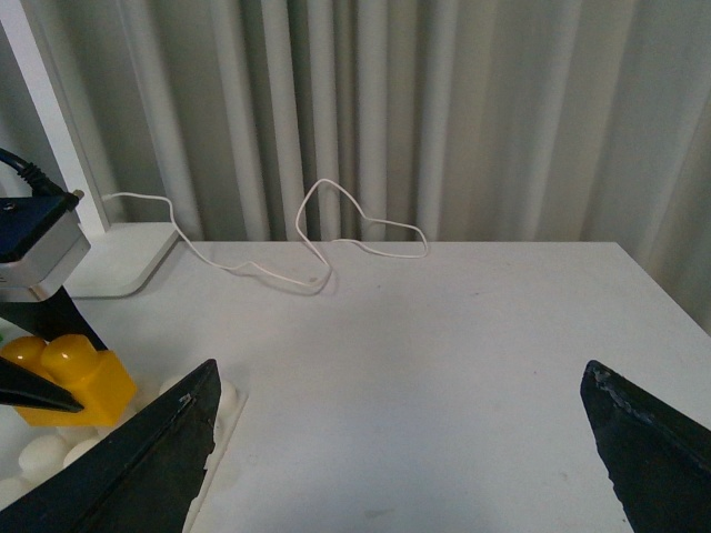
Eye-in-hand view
With depth held fixed, what translation aligns the gripper with the yellow block located at 94,376?
0.158 meters left and 0.109 meters down, roughly.
From the fingertips, how far forward (along the gripper axis) is the yellow block located at 94,376?
Approximately 0.112 meters.
